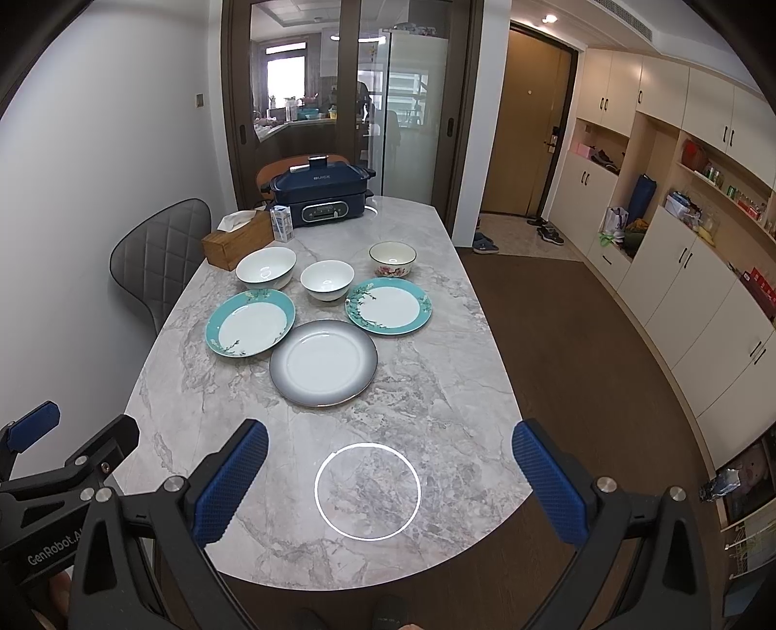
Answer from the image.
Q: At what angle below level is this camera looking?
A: 43 deg
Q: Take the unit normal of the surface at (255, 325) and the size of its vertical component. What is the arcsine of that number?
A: 89 deg
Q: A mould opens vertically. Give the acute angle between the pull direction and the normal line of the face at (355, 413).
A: 0 deg
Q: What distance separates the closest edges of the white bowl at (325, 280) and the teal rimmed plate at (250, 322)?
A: 0.041 meters
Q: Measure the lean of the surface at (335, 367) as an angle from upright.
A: 86 deg
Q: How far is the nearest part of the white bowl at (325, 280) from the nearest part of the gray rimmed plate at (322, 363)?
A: 0.050 meters
